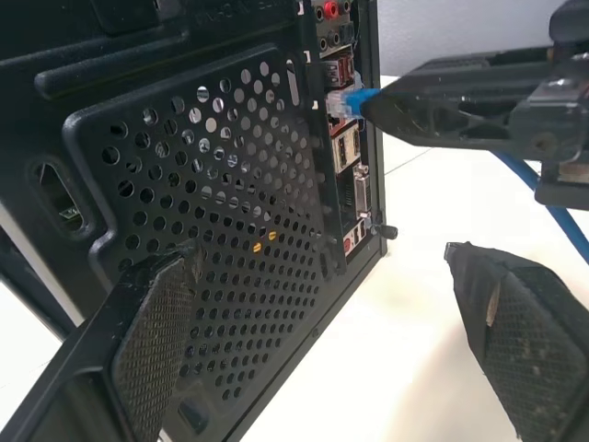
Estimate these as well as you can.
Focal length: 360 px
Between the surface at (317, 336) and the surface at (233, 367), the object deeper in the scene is the surface at (317, 336).
